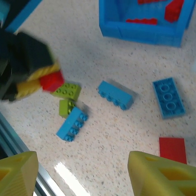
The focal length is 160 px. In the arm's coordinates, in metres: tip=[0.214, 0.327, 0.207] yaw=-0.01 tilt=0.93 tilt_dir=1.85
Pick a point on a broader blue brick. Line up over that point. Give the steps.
Broader blue brick: at (169, 98)
Spot straight below the gripper: (125, 166)
Error right in the picture ≈ 0.083 m
Error up in the picture ≈ 0.100 m
Picture right, in the arm's axes = (cos(yaw), sin(yaw)) = (cos(-0.01), sin(-0.01)) = (1.000, -0.010)
Picture up, in the arm's axes = (-sin(yaw), cos(yaw)) = (0.010, 1.000)
Move = error right × picture right + error up × picture up = 0.083 × (1.000, -0.010) + 0.100 × (0.010, 1.000) = (0.084, 0.099) m
Goal = tip + move = (0.214, 0.327) + (0.084, 0.099) = (0.298, 0.426) m
Length of the move = √(0.084² + 0.099²) = 0.130 m
Lined up before the move (within 0.02 m)? 0.130 ≥ 0.02, so no
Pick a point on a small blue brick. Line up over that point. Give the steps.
Small blue brick: at (71, 123)
Spot straight below the gripper: (125, 166)
Error right in the picture ≈ -0.085 m
Error up in the picture ≈ 0.073 m
Picture right, in the arm's axes = (cos(yaw), sin(yaw)) = (cos(-0.01), sin(-0.01)) = (1.000, -0.010)
Picture up, in the arm's axes = (-sin(yaw), cos(yaw)) = (0.010, 1.000)
Move = error right × picture right + error up × picture up = -0.085 × (1.000, -0.010) + 0.073 × (0.010, 1.000) = (-0.084, 0.074) m
Goal = tip + move = (0.214, 0.327) + (-0.084, 0.074) = (0.130, 0.401) m
Length of the move = √((-0.084)² + 0.074²) = 0.112 m
Lined up before the move (within 0.02 m)? 0.112 ≥ 0.02, so no
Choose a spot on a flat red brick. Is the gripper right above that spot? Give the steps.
Flat red brick: at (172, 149)
Spot straight below the gripper: (125, 166)
Error right in the picture ≈ 0.069 m
Error up in the picture ≈ 0.020 m
Picture right, in the arm's axes = (cos(yaw), sin(yaw)) = (cos(-0.01), sin(-0.01)) = (1.000, -0.010)
Picture up, in the arm's axes = (-sin(yaw), cos(yaw)) = (0.010, 1.000)
Move = error right × picture right + error up × picture up = 0.069 × (1.000, -0.010) + 0.020 × (0.010, 1.000) = (0.069, 0.019) m
Goal = tip + move = (0.214, 0.327) + (0.069, 0.019) = (0.283, 0.346) m
Length of the move = √(0.069² + 0.019²) = 0.072 m
Lined up (within 0.02 m)? 0.072 ≥ 0.02, so no
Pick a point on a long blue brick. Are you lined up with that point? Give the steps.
Long blue brick: at (114, 94)
Spot straight below the gripper: (125, 166)
Error right in the picture ≈ -0.002 m
Error up in the picture ≈ 0.116 m
Picture right, in the arm's axes = (cos(yaw), sin(yaw)) = (cos(-0.01), sin(-0.01)) = (1.000, -0.010)
Picture up, in the arm's axes = (-sin(yaw), cos(yaw)) = (0.010, 1.000)
Move = error right × picture right + error up × picture up = -0.002 × (1.000, -0.010) + 0.116 × (0.010, 1.000) = (-0.001, 0.116) m
Goal = tip + move = (0.214, 0.327) + (-0.001, 0.116) = (0.213, 0.443) m
Length of the move = √((-0.001)² + 0.116²) = 0.116 m
Lined up (within 0.02 m)? 0.116 ≥ 0.02, so no
